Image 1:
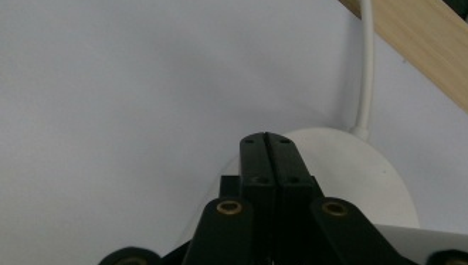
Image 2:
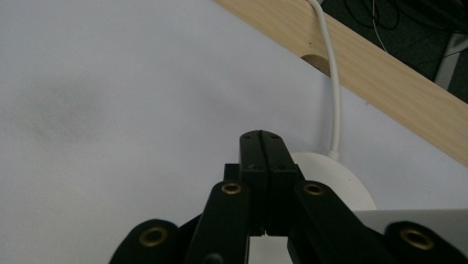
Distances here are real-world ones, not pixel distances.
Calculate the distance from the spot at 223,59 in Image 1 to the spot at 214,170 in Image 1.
Around 6.0 cm.
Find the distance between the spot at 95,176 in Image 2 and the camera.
Maybe 16.5 cm.
